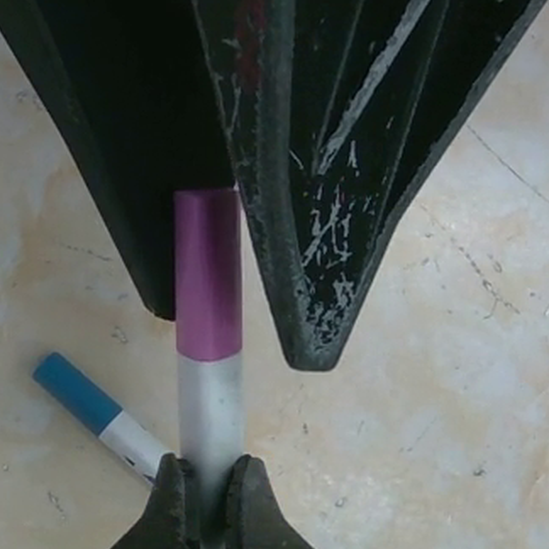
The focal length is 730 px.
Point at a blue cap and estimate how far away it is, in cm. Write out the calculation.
Position in the image: (60, 378)
Edges: (43, 362), (109, 422)
Size in pixels = √((109 − 43)² + (422 − 362)²) = 89 px
True size ≈ 3.0 cm
Depth = focal length × true size ÷ size in pixels = 730 × 3.0 ÷ 89 = 24.6 cm
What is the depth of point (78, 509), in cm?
24.9
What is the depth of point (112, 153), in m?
0.120
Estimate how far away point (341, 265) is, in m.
0.118
